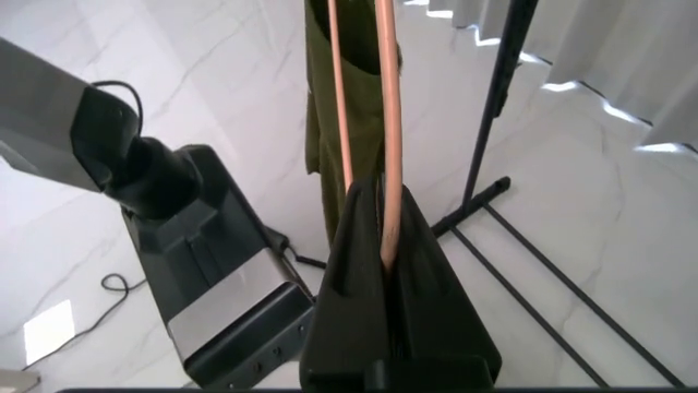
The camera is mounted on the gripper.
The spot at <130, 27> — depth, in m?

2.10

The spot at <469, 257> — depth, in m?

1.12

The spot at <288, 55> — depth, in m?

1.75

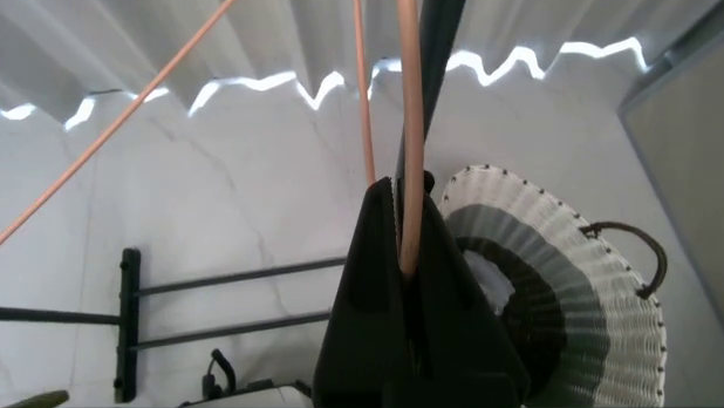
The spot at <136, 359> — depth, in m?

1.03

The spot at <190, 156> — depth, in m?

1.22

The spot at <116, 171> — depth, in m?

1.20

